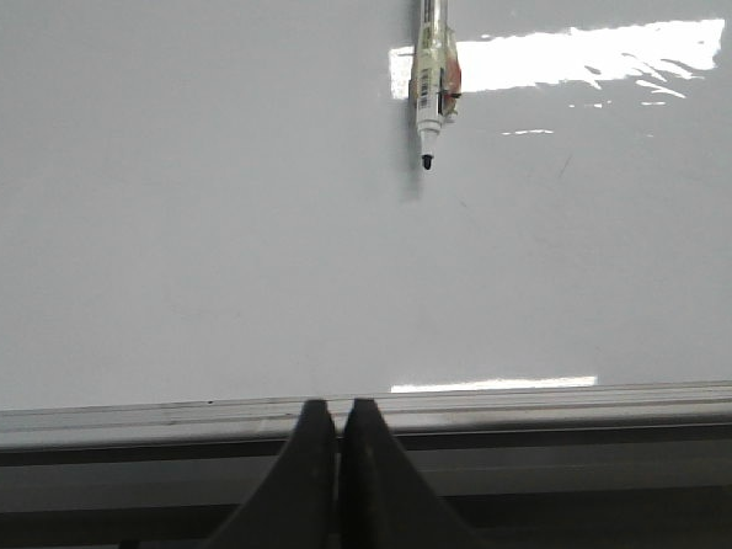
From the jaws, how far left or right is the marker @ (433,88)?
Right 56 millimetres
would 200 millimetres of forward travel leave the gripper short of the marker @ (433,88)
Answer yes or no.
Yes
